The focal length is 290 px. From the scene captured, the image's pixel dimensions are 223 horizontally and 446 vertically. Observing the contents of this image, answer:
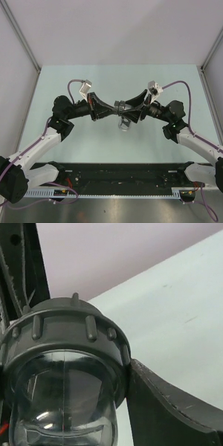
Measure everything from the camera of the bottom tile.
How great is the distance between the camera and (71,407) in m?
0.12

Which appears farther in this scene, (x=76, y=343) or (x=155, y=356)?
(x=155, y=356)

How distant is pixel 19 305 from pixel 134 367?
0.09m

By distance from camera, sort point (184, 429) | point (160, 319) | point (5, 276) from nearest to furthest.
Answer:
point (184, 429), point (5, 276), point (160, 319)

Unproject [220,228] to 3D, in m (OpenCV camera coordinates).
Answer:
(0.286, -0.282, 0.814)

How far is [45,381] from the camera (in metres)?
0.13

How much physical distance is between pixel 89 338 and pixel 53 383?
0.03 m

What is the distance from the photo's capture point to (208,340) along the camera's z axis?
52.1 cm

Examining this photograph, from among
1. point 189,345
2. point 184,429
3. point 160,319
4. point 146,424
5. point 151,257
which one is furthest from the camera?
point 151,257

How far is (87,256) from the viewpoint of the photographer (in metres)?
0.75

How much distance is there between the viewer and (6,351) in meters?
0.14

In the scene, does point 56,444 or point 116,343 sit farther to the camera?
point 116,343

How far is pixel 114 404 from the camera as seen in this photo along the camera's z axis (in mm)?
137

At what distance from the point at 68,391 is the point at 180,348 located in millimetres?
429

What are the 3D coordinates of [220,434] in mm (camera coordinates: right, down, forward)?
(22, 20, 62)

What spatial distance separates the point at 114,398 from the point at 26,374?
1.66 inches

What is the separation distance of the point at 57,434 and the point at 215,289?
0.55 m

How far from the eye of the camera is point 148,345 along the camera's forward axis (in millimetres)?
566

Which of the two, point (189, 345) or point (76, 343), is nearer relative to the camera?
point (76, 343)

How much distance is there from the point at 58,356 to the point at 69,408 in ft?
0.07

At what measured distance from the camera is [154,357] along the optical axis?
540 millimetres

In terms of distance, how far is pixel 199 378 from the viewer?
473mm

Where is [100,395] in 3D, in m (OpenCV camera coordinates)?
(-0.005, 0.027, 0.130)
